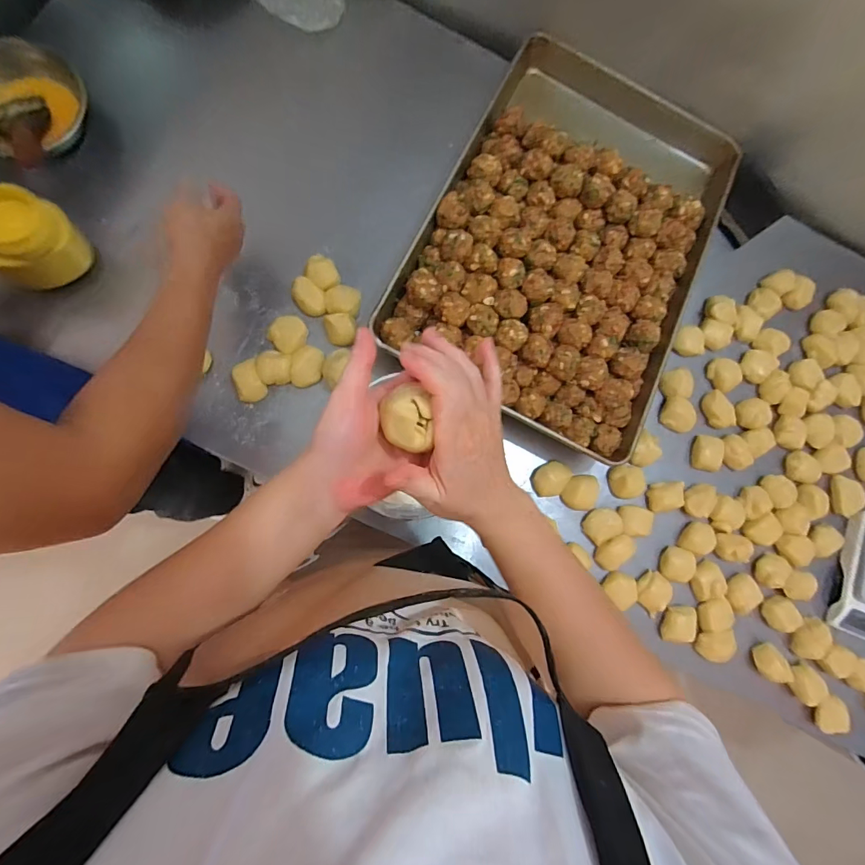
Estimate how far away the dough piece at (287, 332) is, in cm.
60.7
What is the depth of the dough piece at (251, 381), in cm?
59.1
